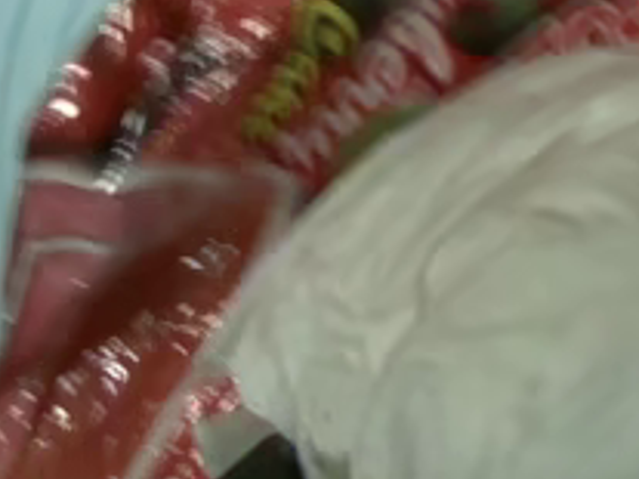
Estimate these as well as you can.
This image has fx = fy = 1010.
(1) Work out how far the point at (115, 63) is from the camera's viewpoint. I need it in millimetres. Leave out the unit.
Solution: 91
(2) What's the range from the camera to the point at (180, 97)? I need it in millimetres. Leave out the unit.
Solution: 89
(3) How far is the point at (591, 186) to the point at (510, 13)? I need it in millimetres. Leave out the unit.
Solution: 19
(4) What's the length of the vector from the point at (180, 97) to the point at (402, 443)? I need it in millimetres. Leave out the unit.
Solution: 35
